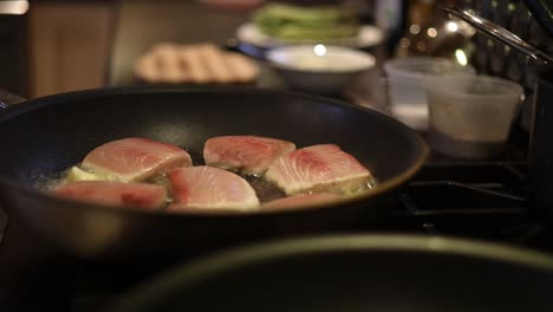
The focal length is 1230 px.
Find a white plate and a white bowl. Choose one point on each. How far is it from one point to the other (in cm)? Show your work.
White plate: at (272, 41), depth ~ 193.7 cm
White bowl: at (319, 66), depth ~ 173.4 cm
Difference across the image ~ 8.6 cm
Depth difference = 193.7 - 173.4 = 20.3 cm
Total distance = sqrt(difference across the image**2 + depth difference**2) = sqrt(8.6**2 + 20.3**2) = 22.0 cm
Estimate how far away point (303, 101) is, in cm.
123.1
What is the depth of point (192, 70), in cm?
173.3
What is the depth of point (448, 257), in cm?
90.3
